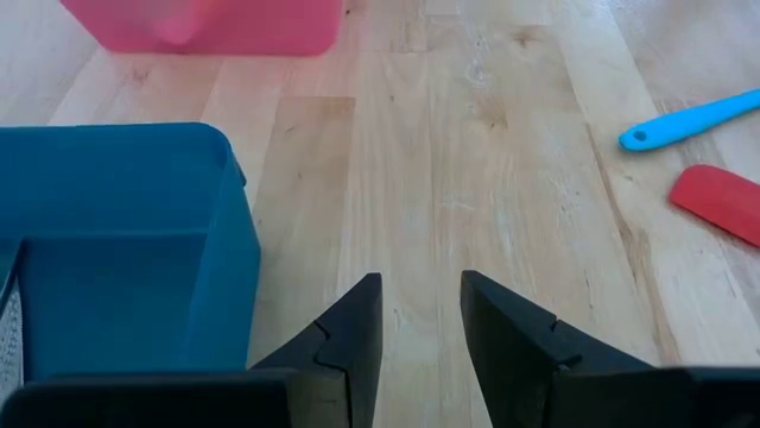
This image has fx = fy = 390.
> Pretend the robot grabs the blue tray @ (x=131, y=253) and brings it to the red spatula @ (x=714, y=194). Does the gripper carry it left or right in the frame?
right
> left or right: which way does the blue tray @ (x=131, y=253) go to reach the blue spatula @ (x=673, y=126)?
right
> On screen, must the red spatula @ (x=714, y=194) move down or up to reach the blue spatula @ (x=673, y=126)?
up
